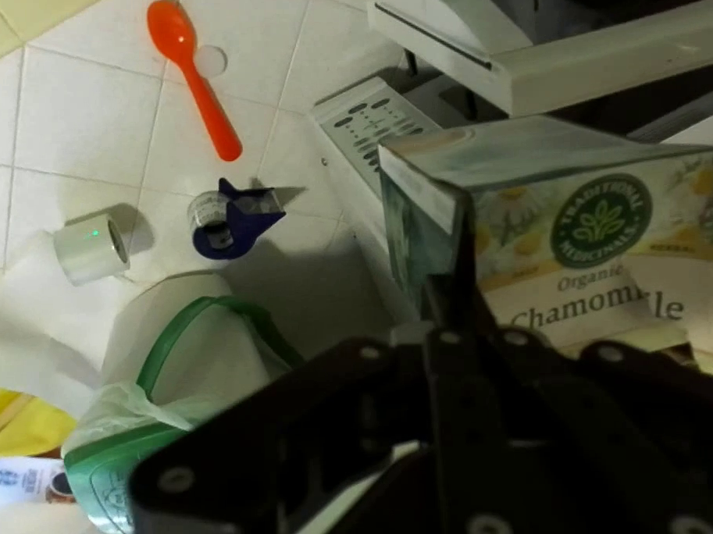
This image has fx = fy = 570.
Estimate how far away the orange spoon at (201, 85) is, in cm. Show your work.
Physical span ≈ 15.3 cm
Opposite edges: (154, 2), (240, 153)
Apparent span = √((240 − 154)² + (153 − 2)²) = 174 px
Depth = focal length × physical span ÷ apparent span = 570 × 15.3 ÷ 174 = 50.1 cm
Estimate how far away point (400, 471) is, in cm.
9.1
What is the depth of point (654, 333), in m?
0.179
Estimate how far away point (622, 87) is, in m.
0.353
